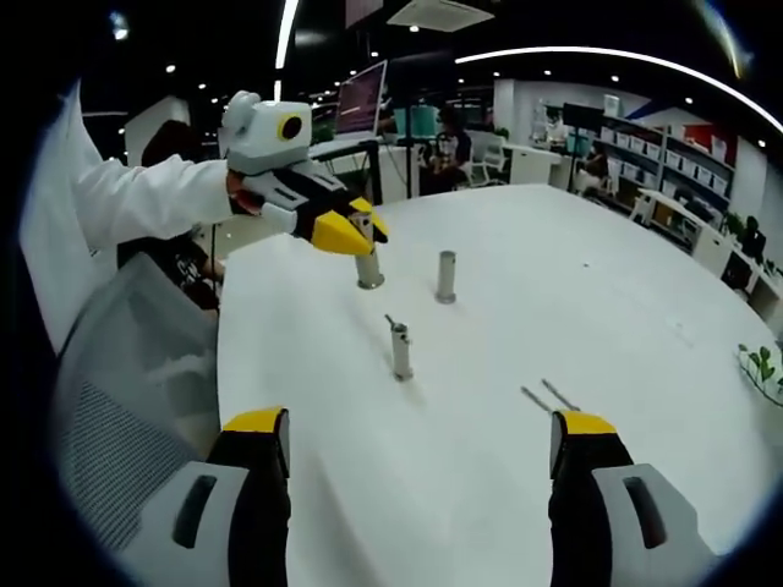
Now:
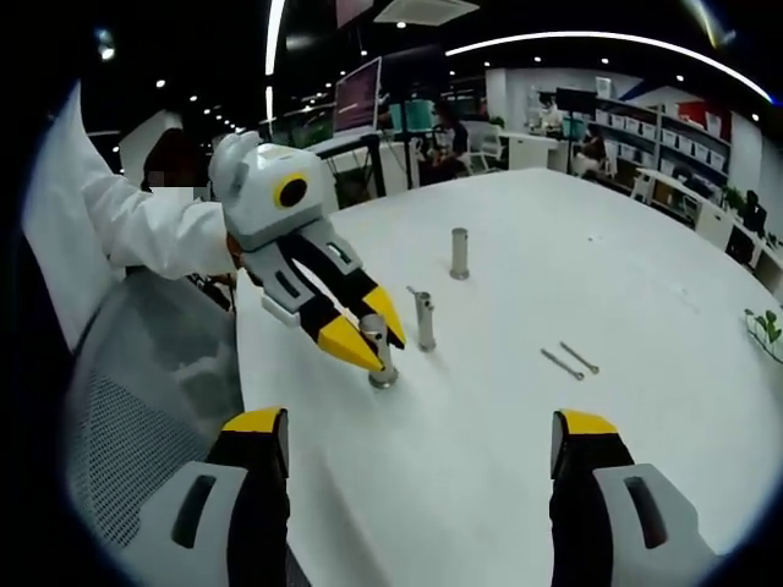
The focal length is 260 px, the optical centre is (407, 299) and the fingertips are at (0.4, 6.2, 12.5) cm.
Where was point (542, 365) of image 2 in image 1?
[522, 403]
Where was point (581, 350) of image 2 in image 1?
[563, 389]
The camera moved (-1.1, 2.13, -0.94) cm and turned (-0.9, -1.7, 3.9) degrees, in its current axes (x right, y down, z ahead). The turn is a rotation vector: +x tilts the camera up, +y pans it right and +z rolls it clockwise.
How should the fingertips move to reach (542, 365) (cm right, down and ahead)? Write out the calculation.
Same point in image 1: (522, 403)
Lens distortion: too large to triangulate
Estimated depth ≈ 21.4 cm
Right of the camera ≈ 12.6 cm
Down from the camera ≈ 6.2 cm
Offset = (right, down, depth) - fingertips = (12.6, 6.2, 21.4) - (0.4, 6.2, 12.5) = (12.2, 0.0, 8.9) cm
If I closed now, would that point be between the fingertips? no
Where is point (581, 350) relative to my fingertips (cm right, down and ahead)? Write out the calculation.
Same point in image 1: (563, 389)
Lens distortion: too large to triangulate
Estimated depth ≈ 21.8 cm
Right of the camera ≈ 17.7 cm
Down from the camera ≈ 5.2 cm
Offset = (right, down, depth) - fingertips = (17.7, 5.2, 21.8) - (0.4, 6.2, 12.5) = (17.3, -1.0, 9.3) cm
If I closed now, would that point be between the fingertips? no
